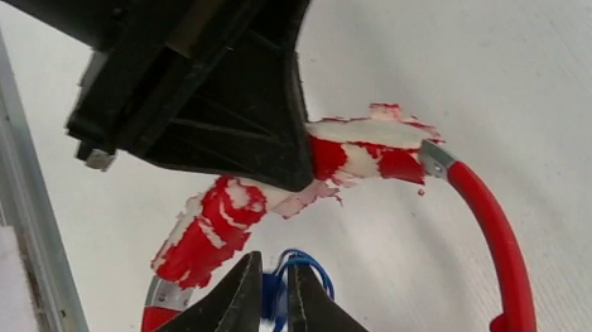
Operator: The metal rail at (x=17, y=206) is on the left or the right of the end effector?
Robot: The side of the gripper that the metal rail at (x=17, y=206) is on is the left.
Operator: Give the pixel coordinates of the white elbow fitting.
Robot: I don't see the white elbow fitting anywhere in the frame.
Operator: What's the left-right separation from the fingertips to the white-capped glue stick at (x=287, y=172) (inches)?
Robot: I don't see a white-capped glue stick.
